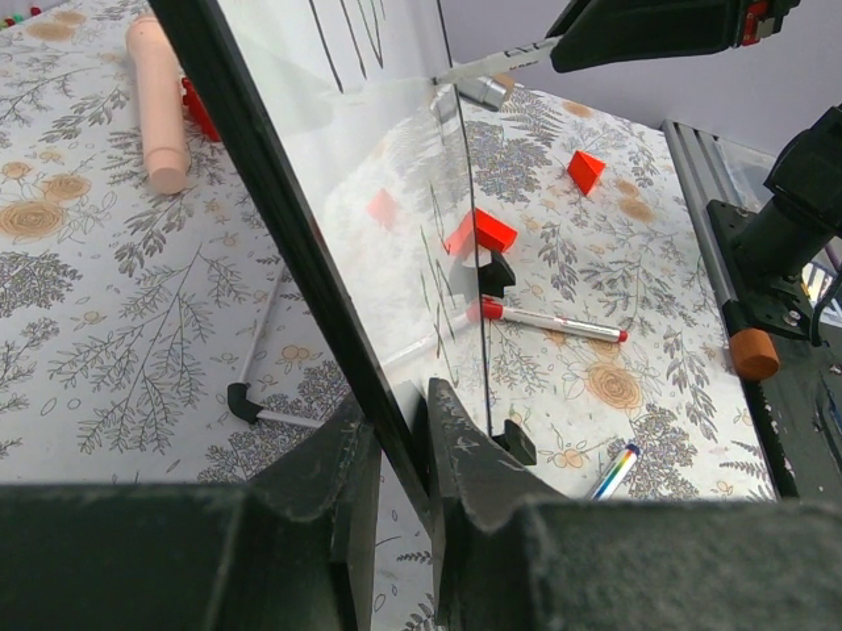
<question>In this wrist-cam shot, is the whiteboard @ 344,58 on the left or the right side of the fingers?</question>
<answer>Left</answer>
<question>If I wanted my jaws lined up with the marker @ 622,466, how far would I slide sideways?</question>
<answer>13.0 centimetres right</answer>
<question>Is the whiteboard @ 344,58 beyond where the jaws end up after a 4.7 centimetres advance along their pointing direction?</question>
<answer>Nope</answer>
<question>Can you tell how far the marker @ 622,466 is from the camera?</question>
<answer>Around 34.0 centimetres</answer>
